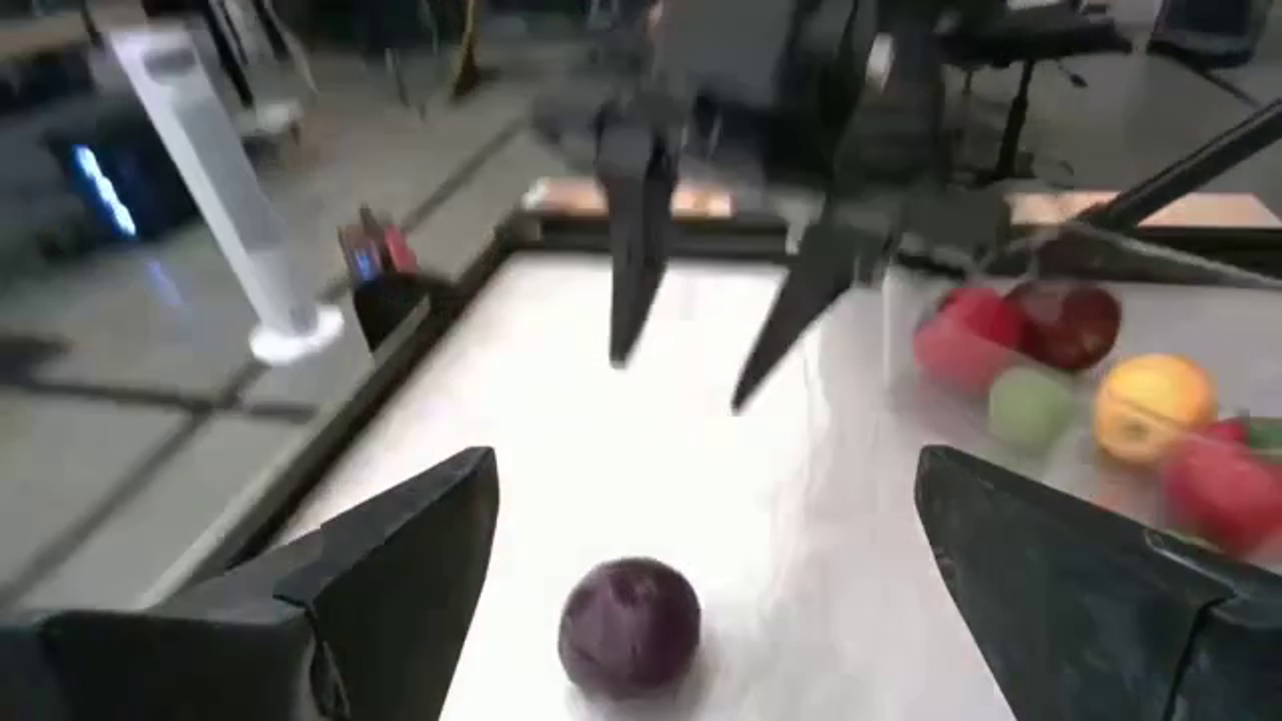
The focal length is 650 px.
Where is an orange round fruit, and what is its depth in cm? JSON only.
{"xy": [1154, 399], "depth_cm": 33.6}
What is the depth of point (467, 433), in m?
0.469
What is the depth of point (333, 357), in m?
2.136
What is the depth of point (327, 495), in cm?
43.1
